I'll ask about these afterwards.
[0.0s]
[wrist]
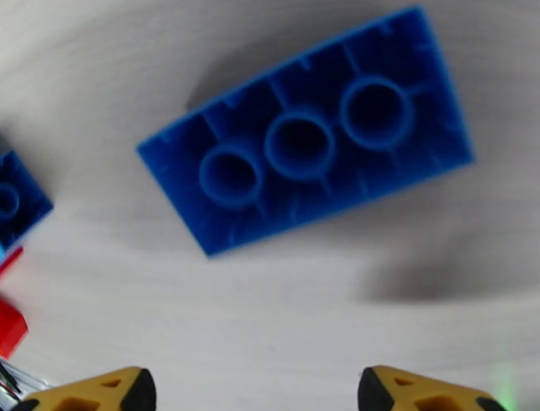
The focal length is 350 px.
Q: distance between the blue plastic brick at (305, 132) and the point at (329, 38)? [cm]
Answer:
2.5 cm
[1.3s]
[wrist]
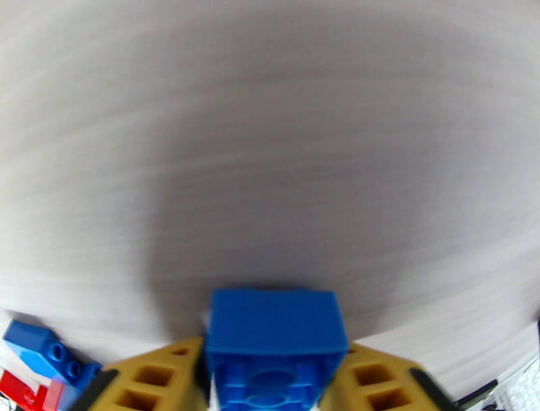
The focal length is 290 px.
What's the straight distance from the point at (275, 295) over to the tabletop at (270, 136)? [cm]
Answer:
4.0 cm
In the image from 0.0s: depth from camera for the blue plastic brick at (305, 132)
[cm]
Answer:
6.8 cm
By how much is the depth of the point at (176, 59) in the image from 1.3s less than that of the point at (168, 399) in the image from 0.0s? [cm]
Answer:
13.1 cm
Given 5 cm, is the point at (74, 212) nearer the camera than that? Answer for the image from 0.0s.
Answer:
nope
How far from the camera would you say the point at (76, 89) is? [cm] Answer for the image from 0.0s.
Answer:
8.9 cm
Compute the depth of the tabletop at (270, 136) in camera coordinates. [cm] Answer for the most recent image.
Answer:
5.4 cm
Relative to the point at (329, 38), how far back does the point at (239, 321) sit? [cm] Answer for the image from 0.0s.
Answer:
5.2 cm
